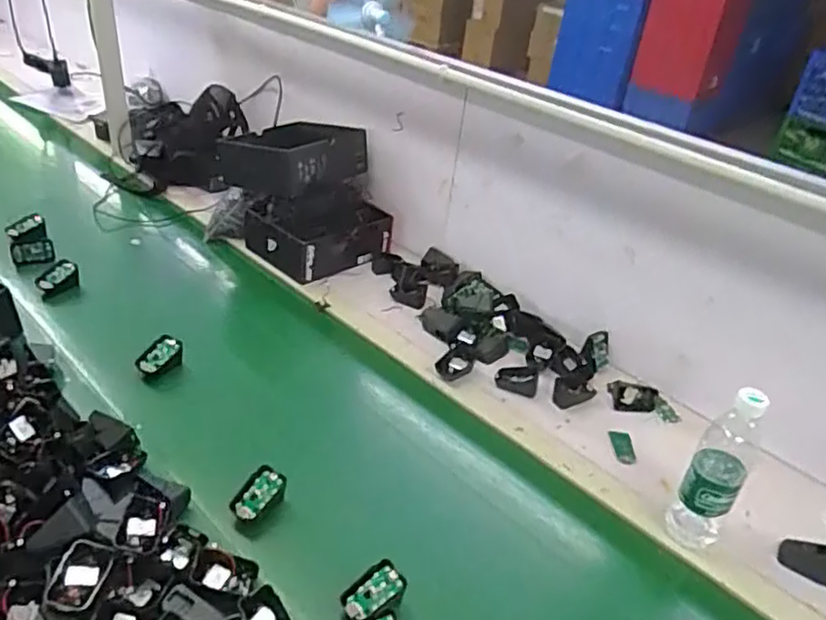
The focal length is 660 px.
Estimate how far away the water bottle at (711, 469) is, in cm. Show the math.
Opposite edges: (758, 389), (680, 544)
Real size ≈ 20.8 cm
Size in the image = √((758 - 680)² + (544 - 389)²) = 174 px
Depth = focal length · real size / size in the image = 660 · 20.8 / 174 = 78.9 cm
